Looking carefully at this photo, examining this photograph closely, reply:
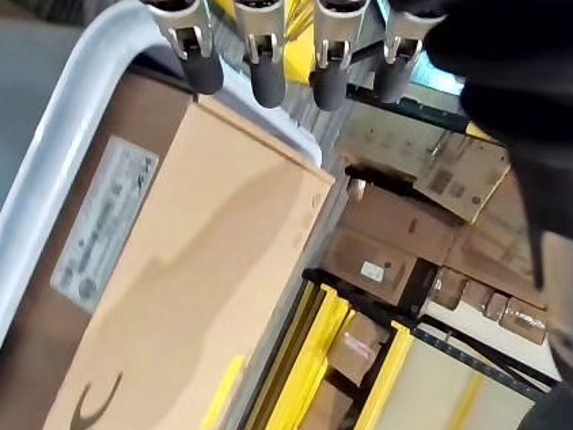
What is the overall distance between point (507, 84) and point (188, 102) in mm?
242

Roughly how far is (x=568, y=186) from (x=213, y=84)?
13.4 centimetres

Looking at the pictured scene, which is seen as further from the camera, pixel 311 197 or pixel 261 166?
pixel 311 197

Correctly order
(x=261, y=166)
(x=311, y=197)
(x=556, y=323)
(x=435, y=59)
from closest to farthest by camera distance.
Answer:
(x=435, y=59) < (x=556, y=323) < (x=261, y=166) < (x=311, y=197)

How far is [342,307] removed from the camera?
187.2 centimetres

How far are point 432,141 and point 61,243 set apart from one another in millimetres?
1333

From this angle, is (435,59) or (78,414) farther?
(78,414)

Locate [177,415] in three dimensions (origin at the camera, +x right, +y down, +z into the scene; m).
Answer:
(-0.117, 0.216, 0.470)

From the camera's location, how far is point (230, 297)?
45.4 cm

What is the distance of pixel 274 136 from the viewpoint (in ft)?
1.39

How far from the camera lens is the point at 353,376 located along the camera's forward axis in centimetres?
184.2

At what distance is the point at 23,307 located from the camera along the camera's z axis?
1.052 feet

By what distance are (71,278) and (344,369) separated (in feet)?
5.66

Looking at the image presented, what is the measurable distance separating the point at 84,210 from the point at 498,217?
1357mm

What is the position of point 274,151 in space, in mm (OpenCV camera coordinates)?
(-10, -61, 402)

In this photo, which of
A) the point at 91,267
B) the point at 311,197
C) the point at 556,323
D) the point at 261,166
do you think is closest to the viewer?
the point at 556,323

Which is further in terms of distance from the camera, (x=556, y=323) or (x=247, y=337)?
(x=247, y=337)

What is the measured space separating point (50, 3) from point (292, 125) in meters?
0.45

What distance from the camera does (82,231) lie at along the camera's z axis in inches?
12.21

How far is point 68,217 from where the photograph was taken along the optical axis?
0.31m

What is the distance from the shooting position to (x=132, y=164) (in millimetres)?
301

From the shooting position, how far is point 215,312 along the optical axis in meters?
0.44

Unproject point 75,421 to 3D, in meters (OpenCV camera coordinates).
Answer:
(-0.159, 0.157, 0.336)
